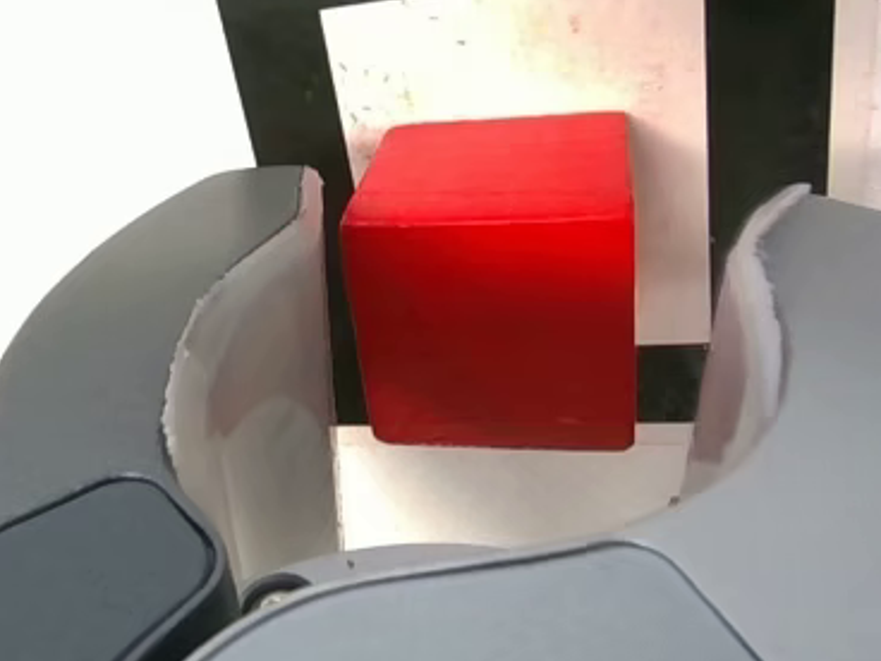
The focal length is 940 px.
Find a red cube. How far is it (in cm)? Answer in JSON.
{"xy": [487, 228], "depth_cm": 12.4}
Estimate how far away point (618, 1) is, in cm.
14.7
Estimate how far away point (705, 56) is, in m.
0.147
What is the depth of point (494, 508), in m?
0.203
